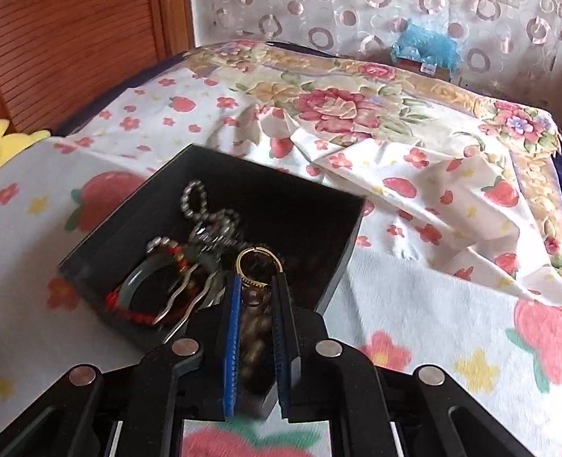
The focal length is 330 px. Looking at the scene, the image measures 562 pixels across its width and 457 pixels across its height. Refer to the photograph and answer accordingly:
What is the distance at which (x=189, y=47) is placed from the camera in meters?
1.966

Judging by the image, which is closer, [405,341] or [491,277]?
[405,341]

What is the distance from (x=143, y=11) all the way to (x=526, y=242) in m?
1.294

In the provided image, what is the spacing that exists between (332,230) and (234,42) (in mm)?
1281

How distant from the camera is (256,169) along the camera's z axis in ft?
0.674

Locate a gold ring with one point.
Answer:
(258,261)

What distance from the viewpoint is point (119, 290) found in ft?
0.636

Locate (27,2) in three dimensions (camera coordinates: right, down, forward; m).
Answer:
(-0.652, -0.576, 0.516)

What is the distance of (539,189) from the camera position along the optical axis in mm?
700

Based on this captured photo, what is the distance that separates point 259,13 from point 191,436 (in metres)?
2.132

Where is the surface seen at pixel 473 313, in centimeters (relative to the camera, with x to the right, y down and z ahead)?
(13.2, 6.0, 19.5)

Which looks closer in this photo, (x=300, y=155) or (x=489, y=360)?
(x=489, y=360)

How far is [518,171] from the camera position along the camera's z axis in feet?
2.477

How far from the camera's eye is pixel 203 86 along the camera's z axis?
943 mm

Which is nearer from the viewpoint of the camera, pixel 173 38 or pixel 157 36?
pixel 157 36

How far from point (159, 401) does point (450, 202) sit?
0.681m

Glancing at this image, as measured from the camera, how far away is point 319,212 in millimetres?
199

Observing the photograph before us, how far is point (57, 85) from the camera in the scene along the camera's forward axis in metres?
0.740
